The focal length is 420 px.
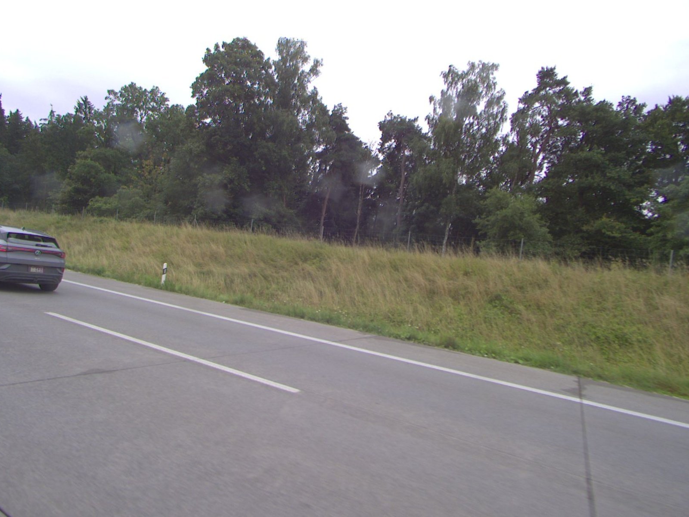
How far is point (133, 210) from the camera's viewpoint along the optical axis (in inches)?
1590

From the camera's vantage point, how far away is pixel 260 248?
77.9ft

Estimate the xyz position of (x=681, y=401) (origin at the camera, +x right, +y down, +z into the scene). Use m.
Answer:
(6.57, 2.70, 8.59)

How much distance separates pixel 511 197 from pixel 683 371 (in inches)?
741

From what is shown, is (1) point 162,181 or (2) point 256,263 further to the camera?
(1) point 162,181

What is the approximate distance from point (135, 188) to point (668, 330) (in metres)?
48.8

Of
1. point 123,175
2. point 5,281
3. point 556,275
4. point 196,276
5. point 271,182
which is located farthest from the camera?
point 123,175

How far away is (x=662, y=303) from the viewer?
14797mm

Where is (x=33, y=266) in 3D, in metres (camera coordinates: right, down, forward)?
(-6.98, 0.17, 9.19)

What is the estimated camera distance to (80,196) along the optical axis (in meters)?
46.1

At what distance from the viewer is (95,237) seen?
98.2 ft

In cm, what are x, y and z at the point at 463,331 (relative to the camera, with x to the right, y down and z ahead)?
(410, 242, 1487)

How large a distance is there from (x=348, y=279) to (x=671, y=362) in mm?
11426

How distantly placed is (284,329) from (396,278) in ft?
30.2

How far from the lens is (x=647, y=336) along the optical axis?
1360cm

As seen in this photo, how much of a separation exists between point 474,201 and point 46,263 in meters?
42.6

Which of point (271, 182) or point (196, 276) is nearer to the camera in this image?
point (196, 276)

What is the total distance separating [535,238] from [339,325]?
740 inches

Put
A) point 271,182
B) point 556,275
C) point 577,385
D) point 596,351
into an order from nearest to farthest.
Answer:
point 577,385
point 596,351
point 556,275
point 271,182

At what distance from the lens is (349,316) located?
46.0ft

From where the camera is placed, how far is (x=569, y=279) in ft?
56.9

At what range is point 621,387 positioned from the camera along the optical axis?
30.2ft

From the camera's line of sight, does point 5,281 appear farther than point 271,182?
No
